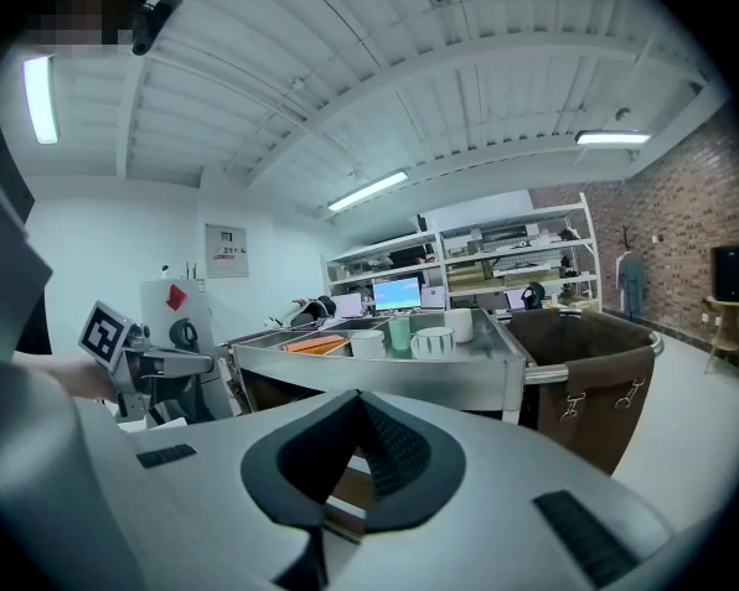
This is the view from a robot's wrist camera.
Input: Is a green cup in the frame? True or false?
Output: True
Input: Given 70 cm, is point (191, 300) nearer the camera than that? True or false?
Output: False
